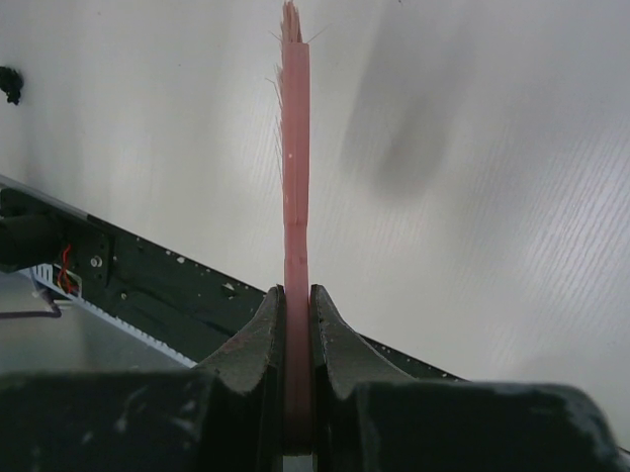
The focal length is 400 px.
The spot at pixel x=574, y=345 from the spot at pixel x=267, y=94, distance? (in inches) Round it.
Estimated: 12 in.
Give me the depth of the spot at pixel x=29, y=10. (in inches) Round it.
Its depth is about 17 in.
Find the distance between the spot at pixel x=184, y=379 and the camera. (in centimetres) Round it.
About 3 cm from the camera.
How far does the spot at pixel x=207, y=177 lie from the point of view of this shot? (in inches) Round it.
The depth is 15 in.
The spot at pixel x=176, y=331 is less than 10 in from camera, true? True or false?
False
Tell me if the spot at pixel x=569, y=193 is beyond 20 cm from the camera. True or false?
True
